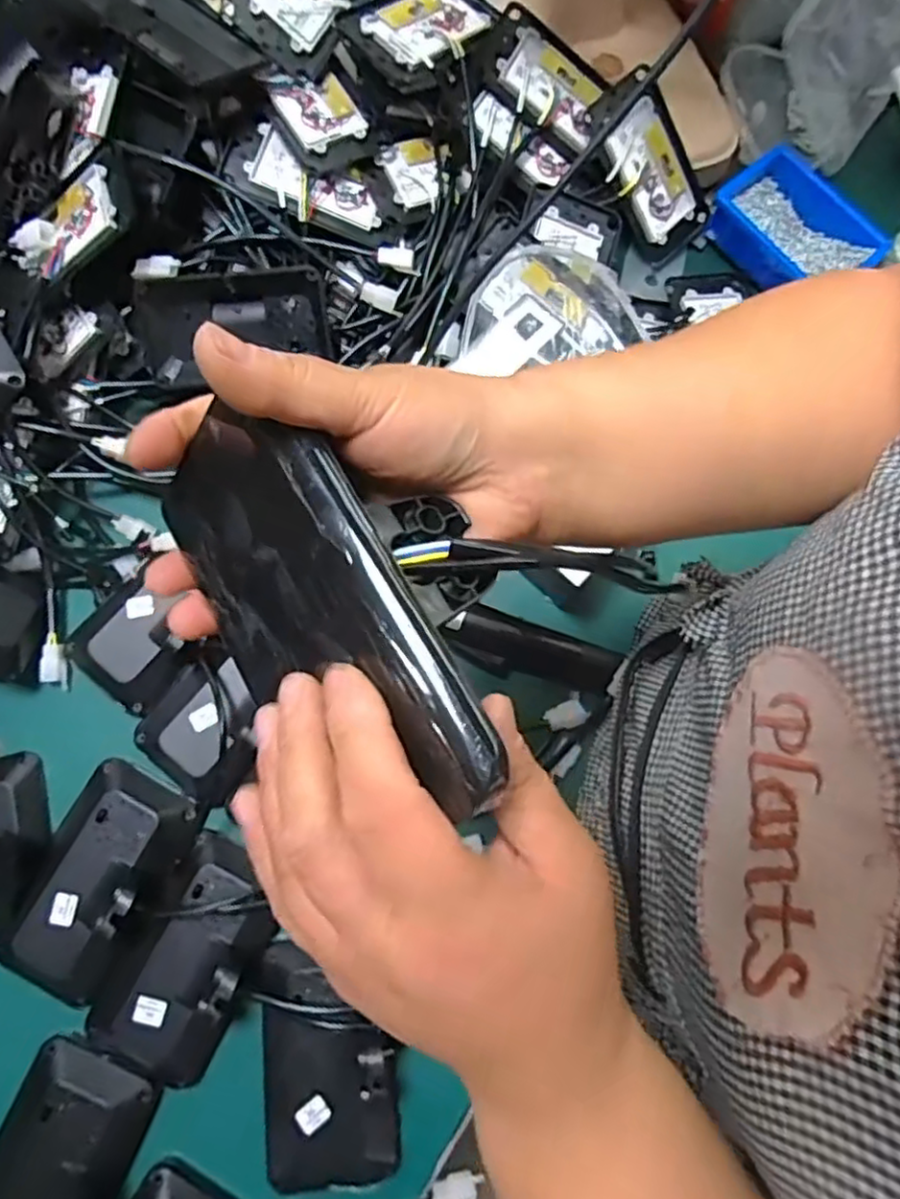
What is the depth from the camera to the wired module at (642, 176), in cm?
66.9
